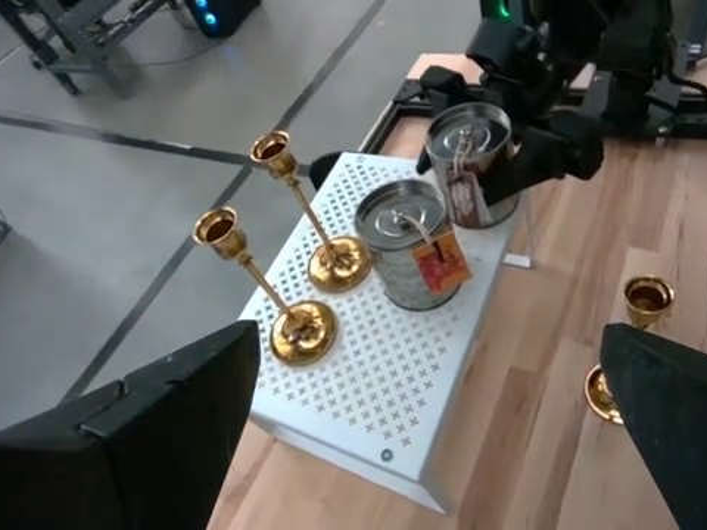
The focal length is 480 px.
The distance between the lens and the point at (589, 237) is 58.8 cm.
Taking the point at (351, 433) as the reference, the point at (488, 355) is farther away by 16.3 cm.
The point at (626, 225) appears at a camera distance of 58.0 cm.
